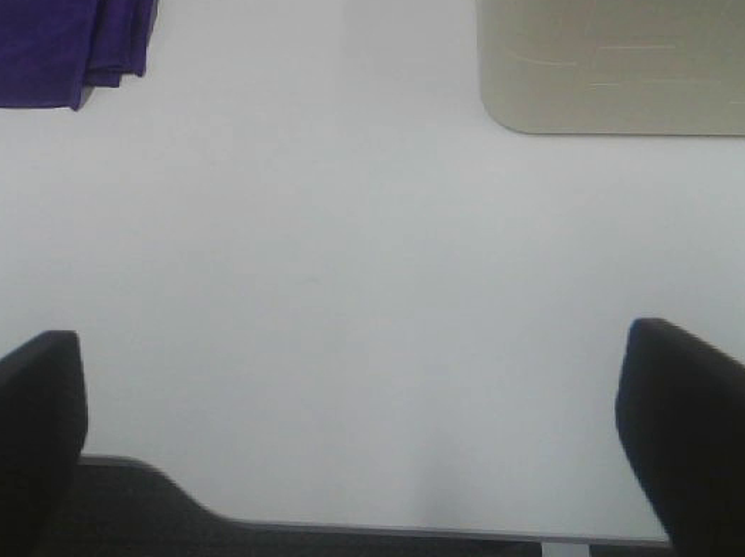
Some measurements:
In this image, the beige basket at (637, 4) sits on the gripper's right.
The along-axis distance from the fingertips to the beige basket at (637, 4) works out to 0.235 metres.
